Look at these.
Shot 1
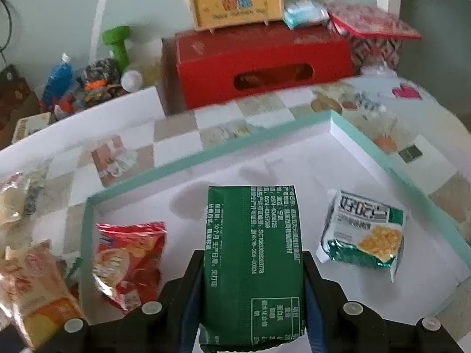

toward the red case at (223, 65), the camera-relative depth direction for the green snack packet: farther
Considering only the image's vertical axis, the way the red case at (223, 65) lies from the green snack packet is up.
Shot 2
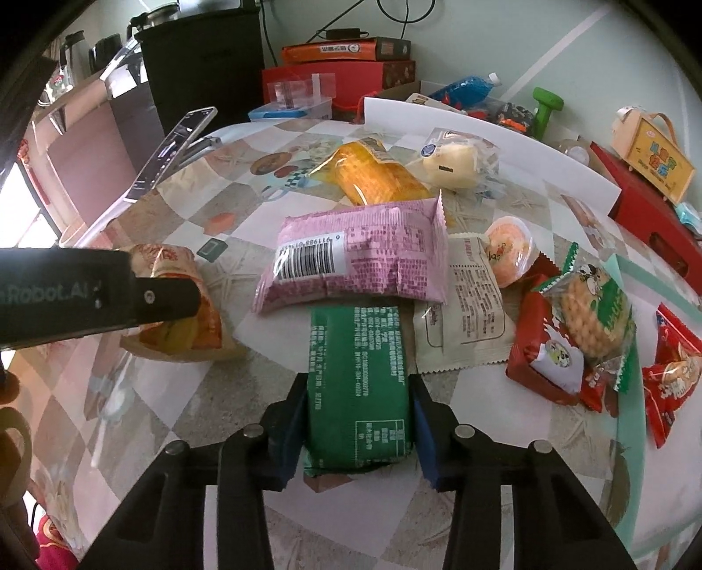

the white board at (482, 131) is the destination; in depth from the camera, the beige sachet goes farther
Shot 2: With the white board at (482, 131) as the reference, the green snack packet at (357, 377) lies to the left in the picture.
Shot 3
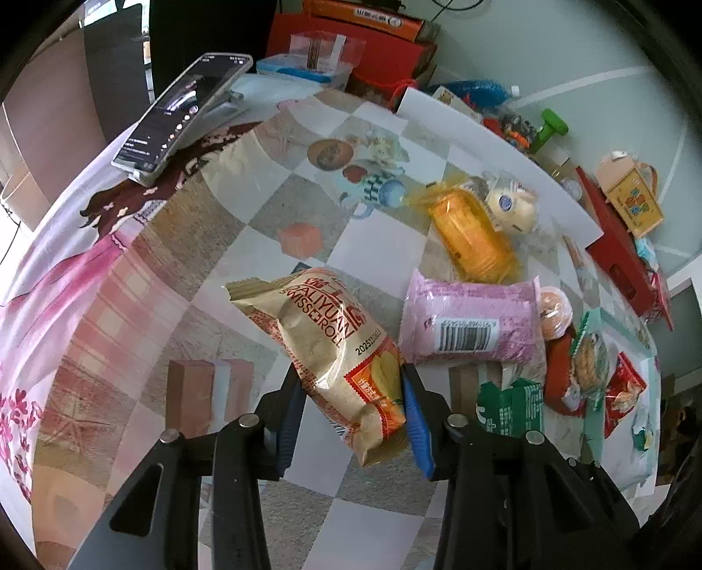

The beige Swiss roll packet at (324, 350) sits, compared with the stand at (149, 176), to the right in the photo.
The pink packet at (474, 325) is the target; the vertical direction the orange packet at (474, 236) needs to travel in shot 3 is down.
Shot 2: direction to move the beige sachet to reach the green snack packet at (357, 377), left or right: left
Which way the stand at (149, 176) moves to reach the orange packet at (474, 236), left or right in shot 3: right.
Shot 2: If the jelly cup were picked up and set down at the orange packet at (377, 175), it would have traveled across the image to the left.
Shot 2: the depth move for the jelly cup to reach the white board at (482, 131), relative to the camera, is farther
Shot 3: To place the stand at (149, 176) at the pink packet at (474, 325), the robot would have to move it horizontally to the right in the image.
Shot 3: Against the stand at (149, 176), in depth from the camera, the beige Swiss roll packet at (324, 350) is closer.
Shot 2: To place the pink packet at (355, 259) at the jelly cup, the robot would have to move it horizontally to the right in the image.
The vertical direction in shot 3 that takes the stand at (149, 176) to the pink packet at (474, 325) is down.
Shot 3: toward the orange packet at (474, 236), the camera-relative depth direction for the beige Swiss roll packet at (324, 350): farther
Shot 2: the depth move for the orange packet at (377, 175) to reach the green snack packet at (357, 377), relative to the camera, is closer
